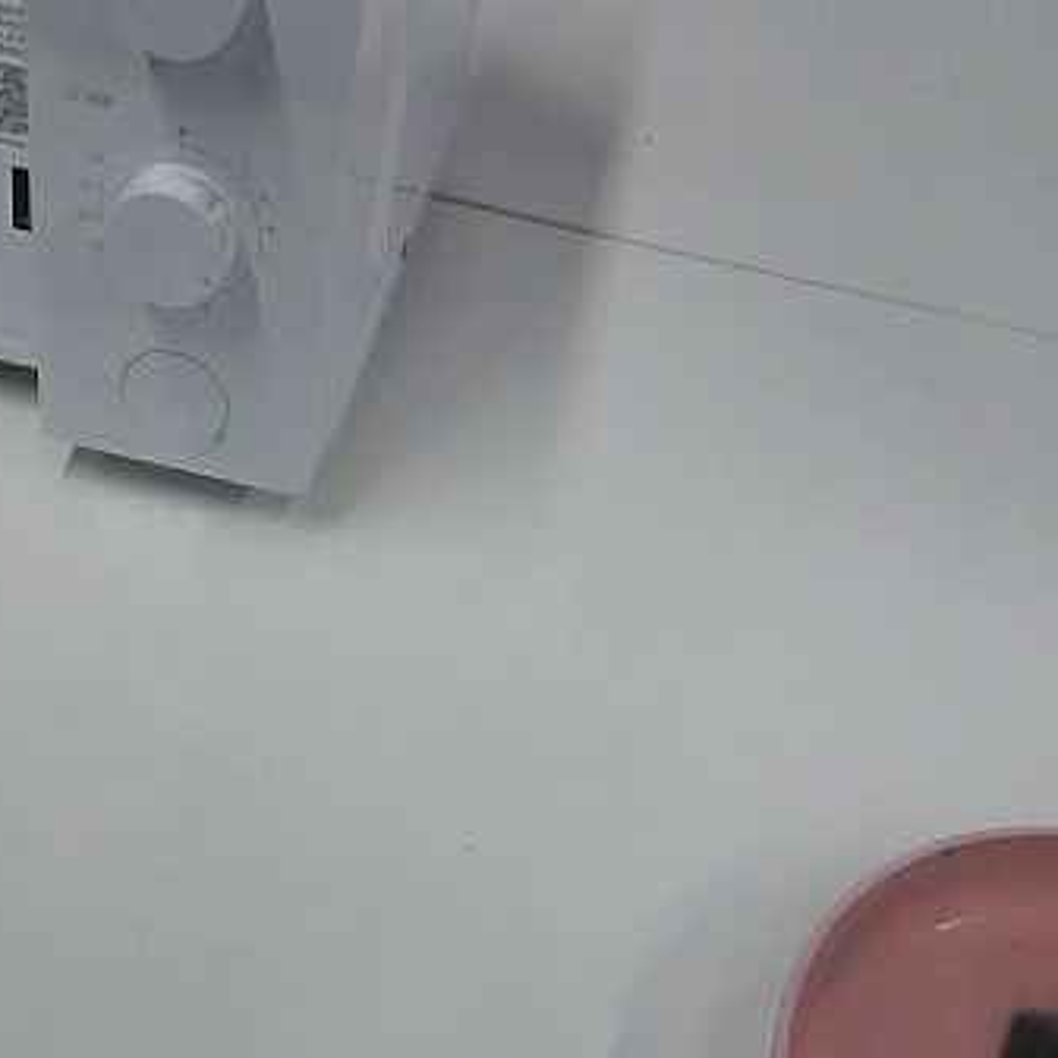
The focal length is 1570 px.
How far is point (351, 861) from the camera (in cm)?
41.7
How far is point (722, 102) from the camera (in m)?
0.75
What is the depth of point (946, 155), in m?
0.73
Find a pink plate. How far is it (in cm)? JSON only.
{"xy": [977, 930], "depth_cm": 40.9}
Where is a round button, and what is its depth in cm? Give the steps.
Position in the image: (171, 395)
Edges: (122, 386), (229, 413)
Span in the image = sqrt((229 - 122)^2 + (413 - 386)^2) = 110 px
Real span: about 3.2 cm
Depth = focal length * real span / span in the image = 1570 * 3.2 / 110 = 45.7 cm
